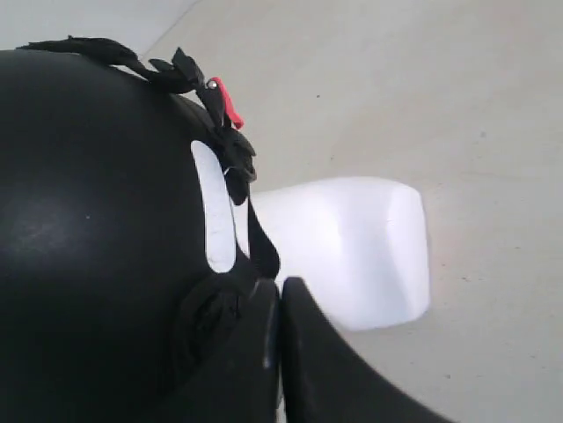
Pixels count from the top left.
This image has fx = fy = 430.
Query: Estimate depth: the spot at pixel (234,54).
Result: 63.6 cm
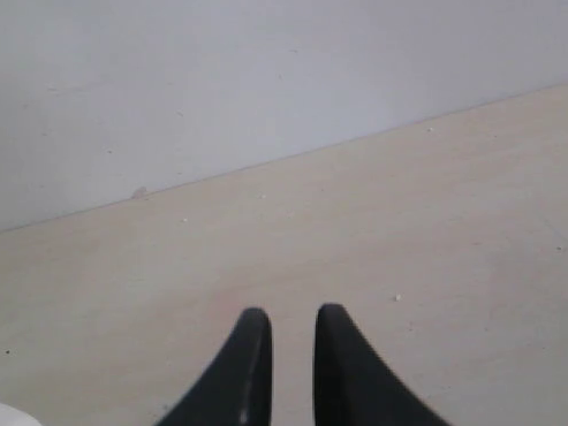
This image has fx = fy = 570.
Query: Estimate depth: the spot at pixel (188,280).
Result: 53.3 cm
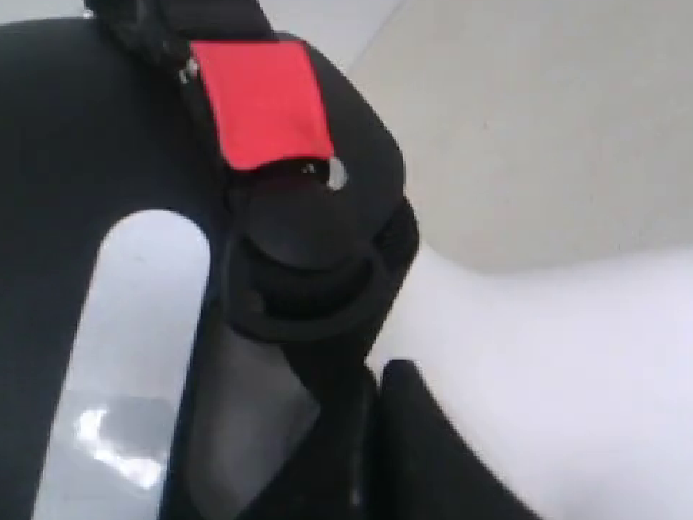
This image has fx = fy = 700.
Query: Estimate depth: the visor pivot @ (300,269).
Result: 10.9 cm
